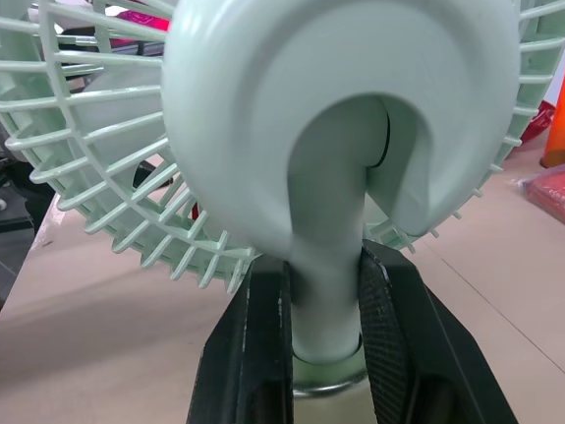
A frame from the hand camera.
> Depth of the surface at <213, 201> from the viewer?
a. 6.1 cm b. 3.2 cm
a.
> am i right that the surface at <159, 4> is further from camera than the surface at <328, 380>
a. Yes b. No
b.
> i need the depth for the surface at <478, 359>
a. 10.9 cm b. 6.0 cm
b.
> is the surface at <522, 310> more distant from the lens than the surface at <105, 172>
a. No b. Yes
b.
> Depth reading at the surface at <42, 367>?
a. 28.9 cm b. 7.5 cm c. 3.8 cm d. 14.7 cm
a.
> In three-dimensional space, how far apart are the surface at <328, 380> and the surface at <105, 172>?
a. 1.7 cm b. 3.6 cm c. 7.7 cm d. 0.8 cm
c.
